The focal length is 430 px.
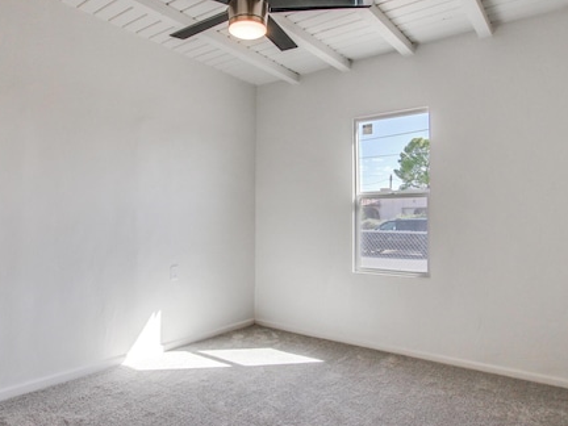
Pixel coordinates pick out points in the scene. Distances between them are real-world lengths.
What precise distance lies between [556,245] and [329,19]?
2352 millimetres

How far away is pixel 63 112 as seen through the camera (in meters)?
3.03

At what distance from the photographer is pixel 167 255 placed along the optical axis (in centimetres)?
380

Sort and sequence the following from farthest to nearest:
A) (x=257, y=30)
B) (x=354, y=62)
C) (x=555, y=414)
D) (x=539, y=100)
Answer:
(x=354, y=62) → (x=539, y=100) → (x=555, y=414) → (x=257, y=30)

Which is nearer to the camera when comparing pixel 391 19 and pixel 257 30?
pixel 257 30

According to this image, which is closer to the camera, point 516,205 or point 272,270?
point 516,205

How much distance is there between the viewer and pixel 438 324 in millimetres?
3674

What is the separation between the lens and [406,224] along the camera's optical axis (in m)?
3.92

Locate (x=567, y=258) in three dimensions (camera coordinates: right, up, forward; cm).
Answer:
(200, -33, 319)

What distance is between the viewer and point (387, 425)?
2508 millimetres

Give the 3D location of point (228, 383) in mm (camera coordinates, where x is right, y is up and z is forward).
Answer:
(-413, -1240, 3065)

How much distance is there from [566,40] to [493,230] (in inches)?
56.8

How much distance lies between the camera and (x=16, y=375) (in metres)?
2.71

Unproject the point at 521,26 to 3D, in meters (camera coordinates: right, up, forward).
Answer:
(1.77, 1.40, 3.38)

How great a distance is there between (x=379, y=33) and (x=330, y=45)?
502mm

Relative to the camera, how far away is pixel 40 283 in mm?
2855

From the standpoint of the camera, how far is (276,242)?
15.2 ft

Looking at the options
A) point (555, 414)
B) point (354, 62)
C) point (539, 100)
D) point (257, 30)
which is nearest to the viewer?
point (257, 30)

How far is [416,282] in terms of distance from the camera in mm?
3791

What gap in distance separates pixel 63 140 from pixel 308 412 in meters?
2.53

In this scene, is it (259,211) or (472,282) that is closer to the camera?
(472,282)

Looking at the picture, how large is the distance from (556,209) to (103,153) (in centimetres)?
341

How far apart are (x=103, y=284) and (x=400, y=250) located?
257cm
